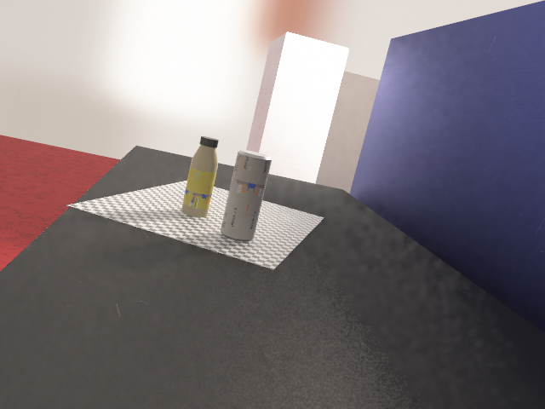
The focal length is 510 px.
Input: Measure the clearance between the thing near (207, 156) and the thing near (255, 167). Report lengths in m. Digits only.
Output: 0.071
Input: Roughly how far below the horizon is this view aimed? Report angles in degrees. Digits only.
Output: 11
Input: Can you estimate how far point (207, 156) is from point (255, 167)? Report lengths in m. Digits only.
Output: 0.127
